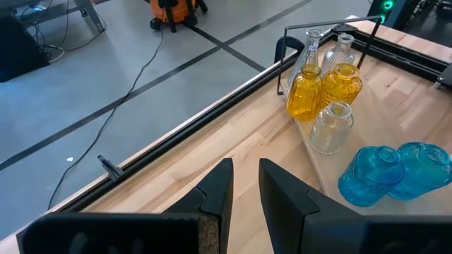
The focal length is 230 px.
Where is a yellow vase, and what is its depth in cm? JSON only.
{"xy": [306, 85], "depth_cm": 42.6}
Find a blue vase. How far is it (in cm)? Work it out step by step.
Pixel: (372, 175)
Edges: (354, 157), (386, 192)
Size in pixels = √((386 - 354)² + (192 - 157)²) = 47 px
Physical size ≈ 6.5 cm
Depth = focal length · physical size / size in pixels = 230 · 6.5 / 47 = 31.8 cm
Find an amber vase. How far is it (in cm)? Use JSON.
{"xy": [342, 83], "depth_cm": 41.9}
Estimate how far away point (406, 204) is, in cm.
36.1
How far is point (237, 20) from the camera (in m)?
2.557
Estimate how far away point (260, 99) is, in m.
0.589
